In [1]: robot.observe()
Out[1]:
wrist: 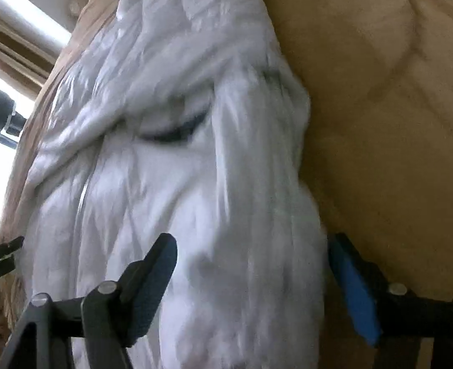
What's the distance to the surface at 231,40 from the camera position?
The camera is 0.153 meters from the surface at 231,40.
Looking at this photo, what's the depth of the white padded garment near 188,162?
About 0.154 meters from the camera.
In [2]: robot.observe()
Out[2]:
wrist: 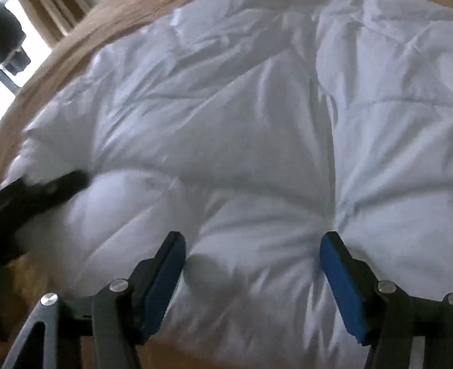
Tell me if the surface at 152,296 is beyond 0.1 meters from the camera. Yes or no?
no
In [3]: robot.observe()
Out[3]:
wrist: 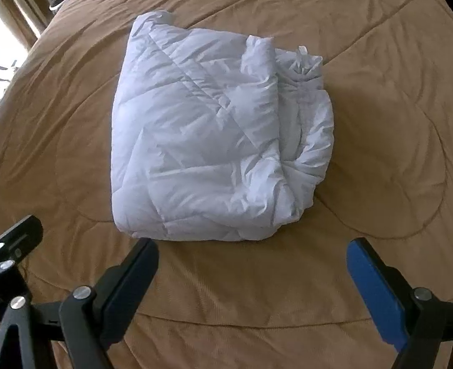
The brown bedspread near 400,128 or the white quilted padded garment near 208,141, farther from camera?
Probably the brown bedspread.
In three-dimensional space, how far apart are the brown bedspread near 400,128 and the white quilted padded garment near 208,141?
I'd say 0.359 meters.
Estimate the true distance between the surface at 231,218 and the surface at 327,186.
0.184 meters or so.
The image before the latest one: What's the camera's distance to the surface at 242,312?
I'd estimate 0.124 meters.
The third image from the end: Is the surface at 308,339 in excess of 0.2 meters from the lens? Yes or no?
no
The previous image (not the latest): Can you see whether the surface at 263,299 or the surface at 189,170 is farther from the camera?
The surface at 189,170 is more distant.
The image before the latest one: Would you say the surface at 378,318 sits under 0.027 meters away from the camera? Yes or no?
no
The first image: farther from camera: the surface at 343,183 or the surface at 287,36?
The surface at 287,36 is deeper.
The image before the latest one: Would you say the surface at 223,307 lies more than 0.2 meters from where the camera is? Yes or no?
no
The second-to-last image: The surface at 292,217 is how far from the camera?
Its depth is about 0.137 meters.
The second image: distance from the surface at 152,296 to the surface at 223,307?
Around 0.057 meters.
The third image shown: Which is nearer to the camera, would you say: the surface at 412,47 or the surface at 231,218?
The surface at 231,218, it seems.
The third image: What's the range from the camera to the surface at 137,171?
About 0.308 meters.
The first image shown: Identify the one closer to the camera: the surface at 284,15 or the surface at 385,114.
The closer one is the surface at 385,114.
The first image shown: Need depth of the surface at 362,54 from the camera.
I'd estimate 0.143 meters.
